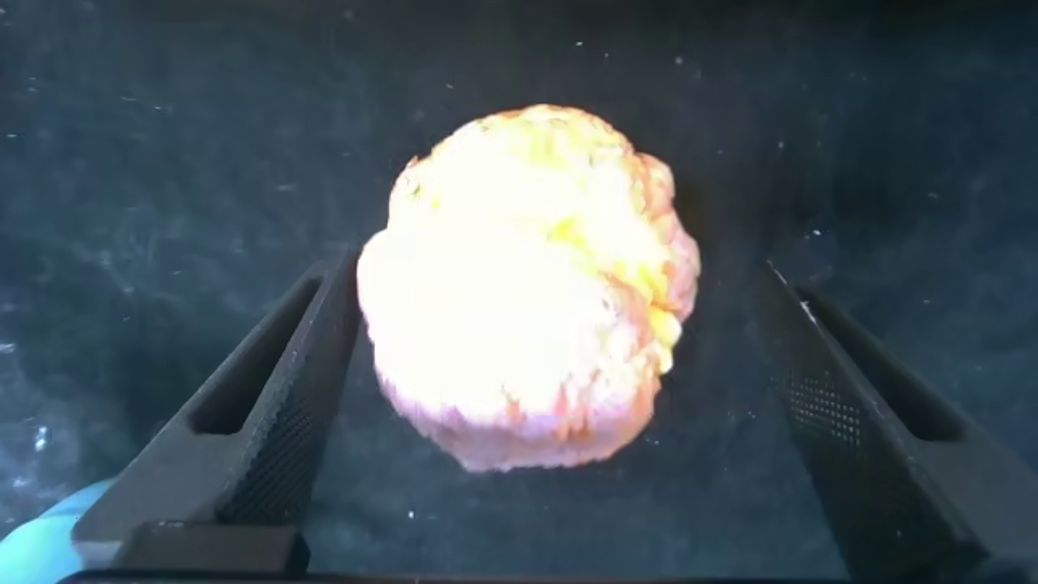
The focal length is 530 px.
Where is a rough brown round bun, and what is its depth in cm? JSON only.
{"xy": [527, 270], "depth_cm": 8.9}
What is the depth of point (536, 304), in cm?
8.8
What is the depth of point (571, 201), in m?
0.095
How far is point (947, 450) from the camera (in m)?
0.073
